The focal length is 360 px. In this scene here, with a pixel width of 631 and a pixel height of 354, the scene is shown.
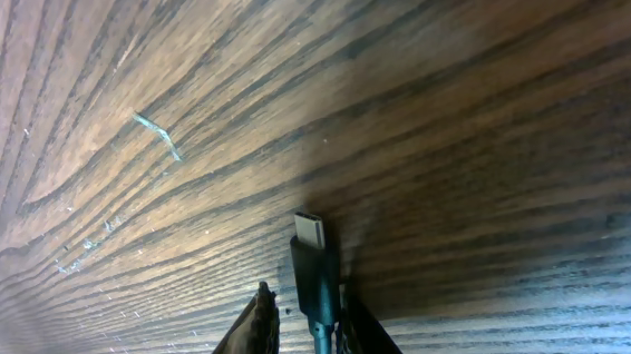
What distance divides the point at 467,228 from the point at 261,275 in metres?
0.061

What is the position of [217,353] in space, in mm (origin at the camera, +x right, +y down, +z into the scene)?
(-17, 31, 64)

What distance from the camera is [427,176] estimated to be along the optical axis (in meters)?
0.069

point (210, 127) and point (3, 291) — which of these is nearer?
point (210, 127)

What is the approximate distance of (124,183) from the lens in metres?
0.113

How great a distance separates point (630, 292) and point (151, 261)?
134mm

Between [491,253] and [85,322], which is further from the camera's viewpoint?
[85,322]

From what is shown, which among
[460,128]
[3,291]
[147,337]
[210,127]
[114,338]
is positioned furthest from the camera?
[3,291]

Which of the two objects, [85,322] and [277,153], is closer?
[277,153]

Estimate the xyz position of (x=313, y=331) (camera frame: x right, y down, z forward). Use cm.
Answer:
(0.0, 4.2, 9.8)

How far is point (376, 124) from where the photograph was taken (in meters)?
0.068

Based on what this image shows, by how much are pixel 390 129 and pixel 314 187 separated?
0.023 m

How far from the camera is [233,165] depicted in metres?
0.089

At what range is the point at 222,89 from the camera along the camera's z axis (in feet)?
0.261

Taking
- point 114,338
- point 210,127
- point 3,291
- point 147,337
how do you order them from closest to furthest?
point 210,127 → point 147,337 → point 114,338 → point 3,291

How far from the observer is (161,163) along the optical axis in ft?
0.330

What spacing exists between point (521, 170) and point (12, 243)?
229 mm

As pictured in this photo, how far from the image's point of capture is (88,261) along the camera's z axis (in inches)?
6.07

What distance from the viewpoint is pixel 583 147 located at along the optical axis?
2.17 inches

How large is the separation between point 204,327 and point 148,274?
2.9 centimetres

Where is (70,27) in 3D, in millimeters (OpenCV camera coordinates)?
(-61, -37, 90)

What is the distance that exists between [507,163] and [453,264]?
0.026 metres

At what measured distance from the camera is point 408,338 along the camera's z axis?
9.2cm
